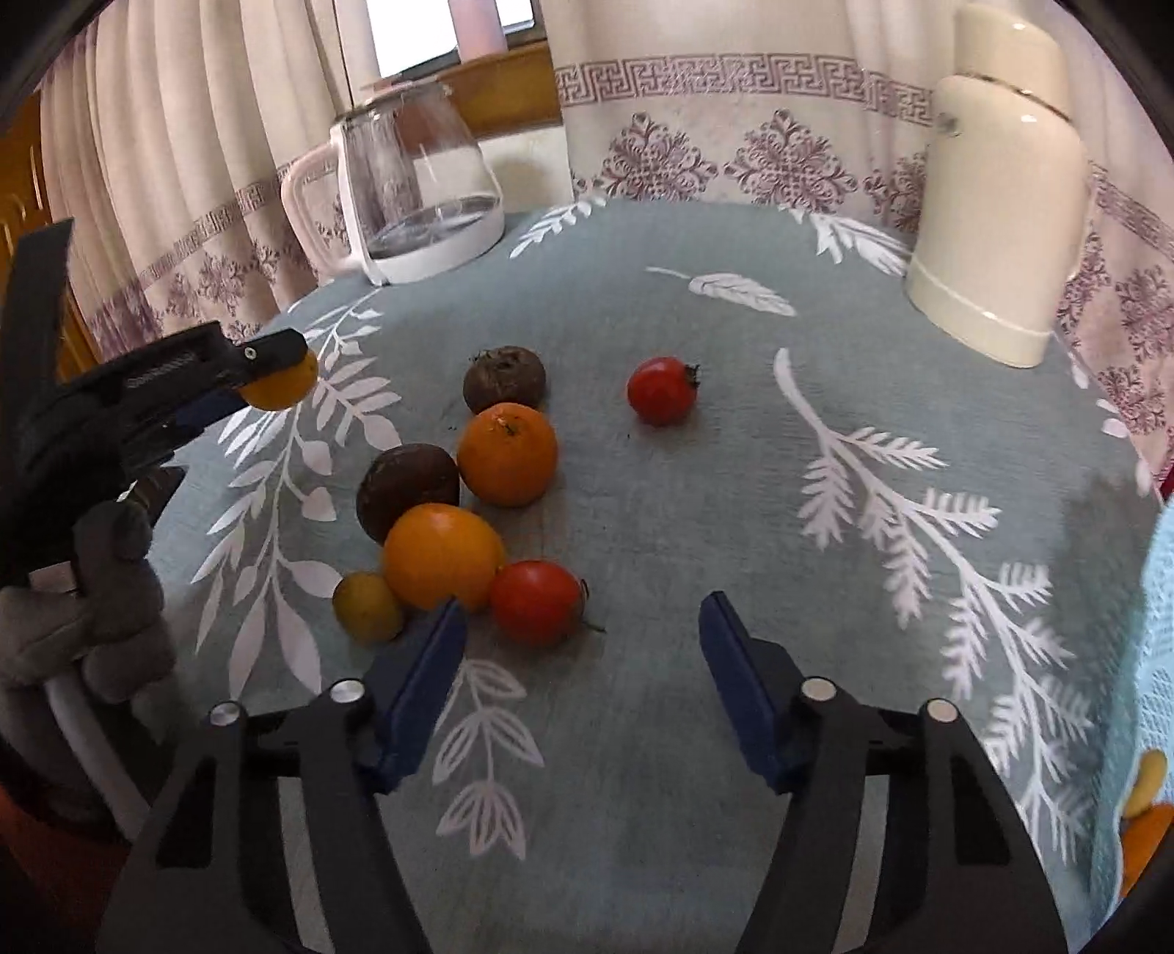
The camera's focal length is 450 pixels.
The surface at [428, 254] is 0.7 inches above the tabletop.
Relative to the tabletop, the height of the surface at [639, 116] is 3.7 inches.
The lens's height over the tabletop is 5.2 inches.
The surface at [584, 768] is 0.0 inches above the tabletop.
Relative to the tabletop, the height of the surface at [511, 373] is 0.6 inches.
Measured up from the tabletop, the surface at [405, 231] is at 1.7 inches.
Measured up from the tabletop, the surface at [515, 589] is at 0.7 inches.
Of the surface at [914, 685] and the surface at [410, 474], the surface at [914, 685] is lower.
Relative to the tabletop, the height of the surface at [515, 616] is 0.6 inches.
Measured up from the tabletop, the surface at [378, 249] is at 1.4 inches.
